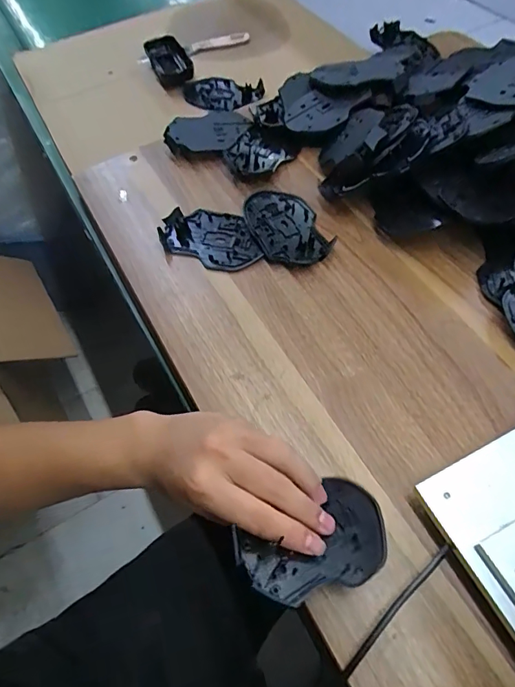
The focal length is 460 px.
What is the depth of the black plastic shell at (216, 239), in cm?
47.6
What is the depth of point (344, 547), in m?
0.294
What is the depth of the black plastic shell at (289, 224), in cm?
47.7
